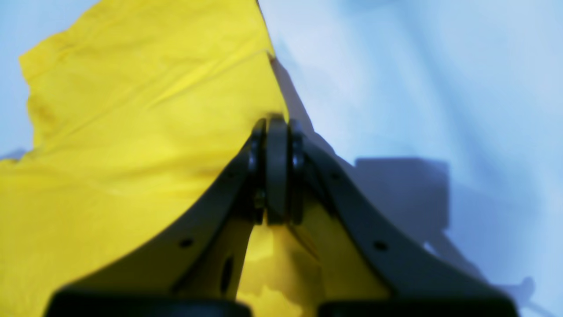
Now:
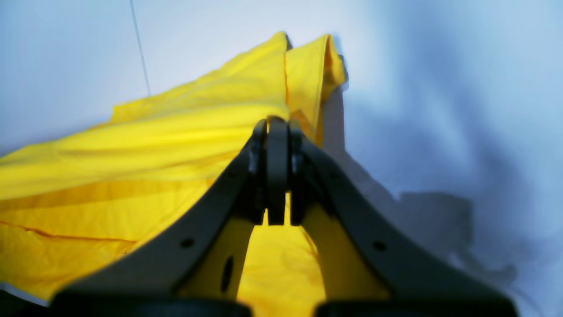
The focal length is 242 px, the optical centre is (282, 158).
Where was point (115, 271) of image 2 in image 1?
on the gripper
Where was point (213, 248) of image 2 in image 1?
on the gripper
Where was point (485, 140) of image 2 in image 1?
out of view
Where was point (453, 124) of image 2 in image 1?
out of view
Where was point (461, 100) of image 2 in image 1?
out of view
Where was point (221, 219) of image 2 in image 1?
on the gripper
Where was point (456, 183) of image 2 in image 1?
out of view
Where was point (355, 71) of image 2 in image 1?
out of view
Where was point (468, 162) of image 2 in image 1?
out of view
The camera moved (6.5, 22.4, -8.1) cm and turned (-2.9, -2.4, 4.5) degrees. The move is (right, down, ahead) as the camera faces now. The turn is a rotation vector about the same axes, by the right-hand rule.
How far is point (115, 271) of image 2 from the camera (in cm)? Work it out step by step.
Same point in image 1: it moves with the camera, so can't triangulate
Depth ≈ 4.9 cm
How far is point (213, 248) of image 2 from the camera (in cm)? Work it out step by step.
Same point in image 1: it moves with the camera, so can't triangulate
Depth ≈ 5.9 cm
